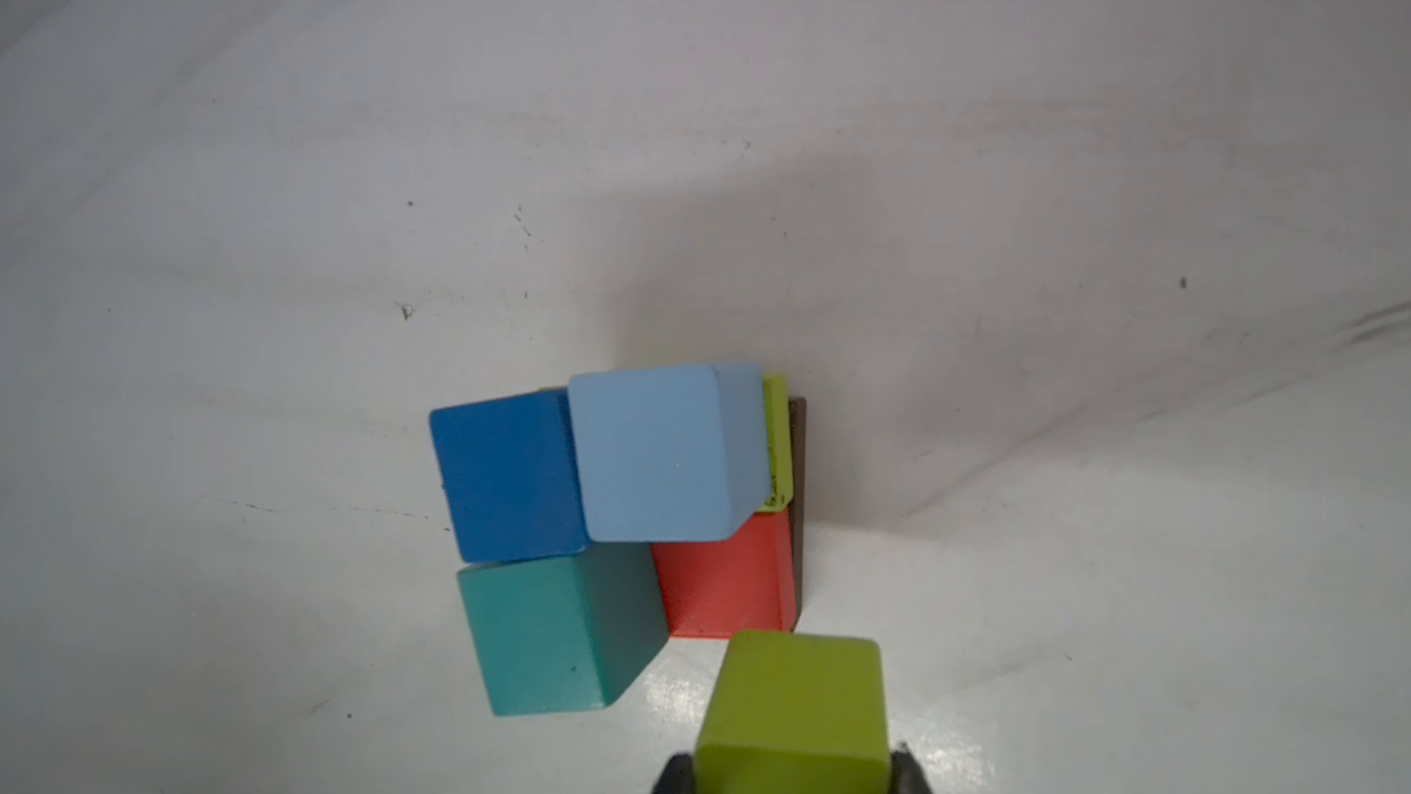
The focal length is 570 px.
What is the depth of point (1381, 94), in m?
0.120
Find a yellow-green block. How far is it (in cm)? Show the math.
Location: (791, 761)
Opposite edges: (694, 765), (888, 779)
Size in pixels = √((888 - 694)² + (779 - 765)²) = 195 px
Real size ≈ 2.9 cm
Distance from the camera = focal length · real size / size in pixels = 570 · 2.9 / 195 = 8.5 cm
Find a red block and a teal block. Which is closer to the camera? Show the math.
Red block: pixel (728, 580), depth ≈ 13.6 cm
Teal block: pixel (569, 626), depth ≈ 11.3 cm
Depths: 11.3 < 13.6
Closer to the camera: teal block
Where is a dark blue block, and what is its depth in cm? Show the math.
Location: (501, 442)
Opposite edges: (496, 399), (522, 559)
Size in pixels = √((522 - 496)² + (559 - 399)²) = 162 px
Real size ≈ 2.9 cm
Distance from the camera = focal length · real size / size in pixels = 570 · 2.9 / 162 = 10.2 cm
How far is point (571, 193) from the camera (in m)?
0.162
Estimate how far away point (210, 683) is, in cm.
22.7
